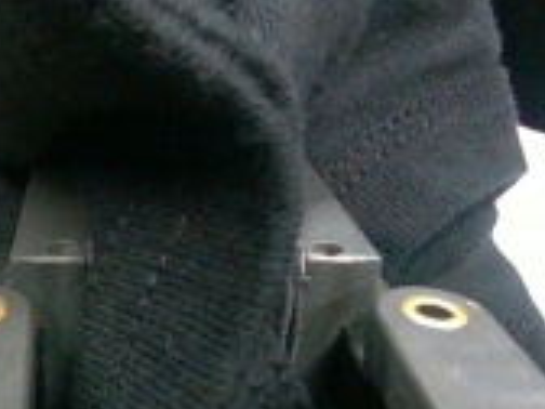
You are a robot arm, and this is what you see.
Measured from the camera, the point at 433,316 is 8.2 centimeters away.
From the viewpoint of this photo, the point at 56,228 is 8.5 centimeters away.
The real-world distance between the point at 56,228 and the point at 76,309 is approximately 1.1 centimeters.
Looking through the camera, the point at 313,313 is about 8.4 centimeters away.
Between the point at 416,326 and the point at 472,332, the distance is 0.5 centimeters.
